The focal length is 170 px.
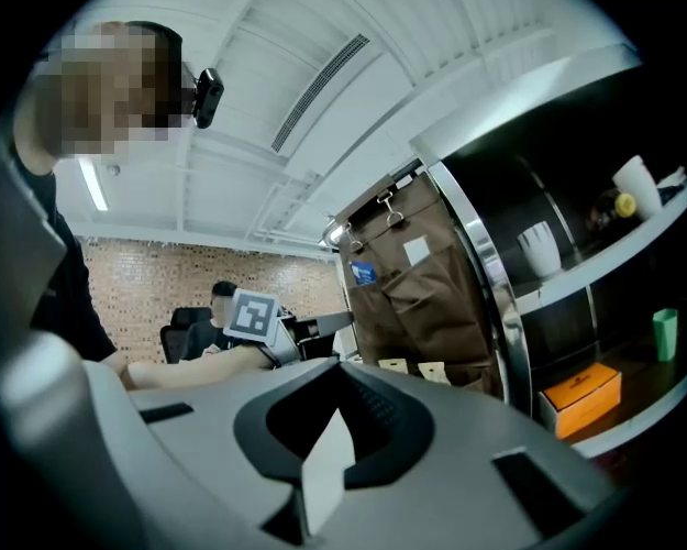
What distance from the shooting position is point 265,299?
21.0 cm

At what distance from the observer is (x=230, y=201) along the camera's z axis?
2127 mm

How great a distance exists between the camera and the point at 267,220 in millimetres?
2640

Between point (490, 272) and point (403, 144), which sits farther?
point (403, 144)

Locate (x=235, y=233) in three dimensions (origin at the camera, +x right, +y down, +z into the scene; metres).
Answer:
(-2.009, -0.773, 2.730)

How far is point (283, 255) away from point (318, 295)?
109.3cm

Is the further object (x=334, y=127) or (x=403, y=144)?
(x=403, y=144)

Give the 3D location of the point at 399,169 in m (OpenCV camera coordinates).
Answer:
(0.107, -0.199, 0.276)

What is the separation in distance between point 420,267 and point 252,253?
3.200 metres

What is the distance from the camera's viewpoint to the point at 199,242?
2.250 m

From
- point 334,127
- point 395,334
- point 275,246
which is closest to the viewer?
point 395,334

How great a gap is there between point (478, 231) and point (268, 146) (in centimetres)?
237.1

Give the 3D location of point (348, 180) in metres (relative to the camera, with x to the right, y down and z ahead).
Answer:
(0.086, -1.425, 2.318)

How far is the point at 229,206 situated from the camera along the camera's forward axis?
2.187 m

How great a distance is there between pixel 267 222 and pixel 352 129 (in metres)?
2.016

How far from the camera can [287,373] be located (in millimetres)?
80

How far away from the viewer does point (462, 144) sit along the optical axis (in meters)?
0.189

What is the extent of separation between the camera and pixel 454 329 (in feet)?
0.683

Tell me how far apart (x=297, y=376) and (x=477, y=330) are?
0.243 metres

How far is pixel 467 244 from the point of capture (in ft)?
0.715

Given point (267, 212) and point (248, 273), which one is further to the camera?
point (248, 273)

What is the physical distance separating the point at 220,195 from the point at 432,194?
279.9 centimetres

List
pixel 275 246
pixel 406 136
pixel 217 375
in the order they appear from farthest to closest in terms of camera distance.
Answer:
1. pixel 275 246
2. pixel 406 136
3. pixel 217 375
